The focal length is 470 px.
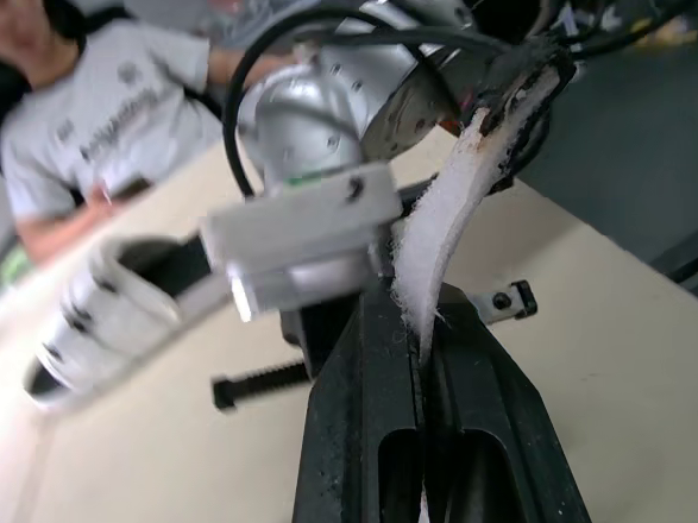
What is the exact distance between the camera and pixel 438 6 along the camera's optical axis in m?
0.20

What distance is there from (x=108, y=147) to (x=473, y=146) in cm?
111.5

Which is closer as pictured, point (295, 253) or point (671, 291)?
point (295, 253)

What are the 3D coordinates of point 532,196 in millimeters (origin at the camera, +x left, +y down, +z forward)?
(-105, -37, 264)

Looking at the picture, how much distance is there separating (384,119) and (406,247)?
13.1 centimetres

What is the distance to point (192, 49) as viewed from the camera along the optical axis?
43.04 inches

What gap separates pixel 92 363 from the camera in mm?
341

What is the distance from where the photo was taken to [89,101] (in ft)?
3.34

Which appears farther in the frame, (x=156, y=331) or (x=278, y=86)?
(x=156, y=331)

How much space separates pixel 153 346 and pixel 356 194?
28.4cm

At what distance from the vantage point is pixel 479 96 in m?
0.07

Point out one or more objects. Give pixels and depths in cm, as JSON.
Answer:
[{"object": "white strap", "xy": [456, 212], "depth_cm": 6.7}]

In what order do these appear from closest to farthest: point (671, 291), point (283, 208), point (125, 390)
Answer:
point (283, 208) < point (671, 291) < point (125, 390)

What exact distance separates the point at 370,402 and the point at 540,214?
219mm

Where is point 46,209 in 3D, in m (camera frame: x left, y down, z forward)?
(0.669, -0.115, 1.039)

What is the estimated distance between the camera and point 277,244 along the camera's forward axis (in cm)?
12.0

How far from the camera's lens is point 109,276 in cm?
32.3

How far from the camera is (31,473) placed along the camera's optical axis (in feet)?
1.09
